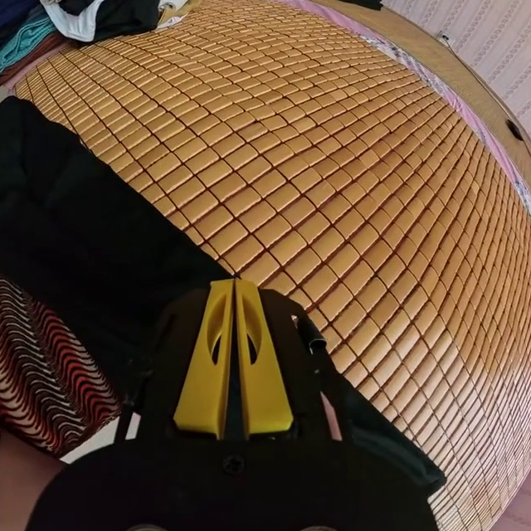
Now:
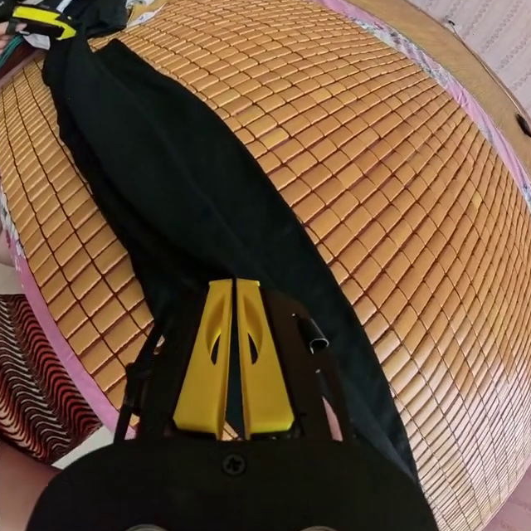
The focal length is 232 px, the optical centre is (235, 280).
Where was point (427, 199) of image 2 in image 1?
[434, 182]
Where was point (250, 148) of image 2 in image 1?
[285, 130]
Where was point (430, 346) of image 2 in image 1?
[451, 306]
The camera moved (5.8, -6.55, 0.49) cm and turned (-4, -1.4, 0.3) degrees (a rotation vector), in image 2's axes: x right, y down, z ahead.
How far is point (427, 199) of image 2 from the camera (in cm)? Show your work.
Same point in image 1: (434, 182)
Lens distortion: too large to triangulate
Depth by eye ≈ 25.7 cm
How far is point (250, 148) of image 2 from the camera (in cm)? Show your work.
Same point in image 1: (285, 130)
Lens distortion: too large to triangulate
Depth by eye ≈ 26.4 cm
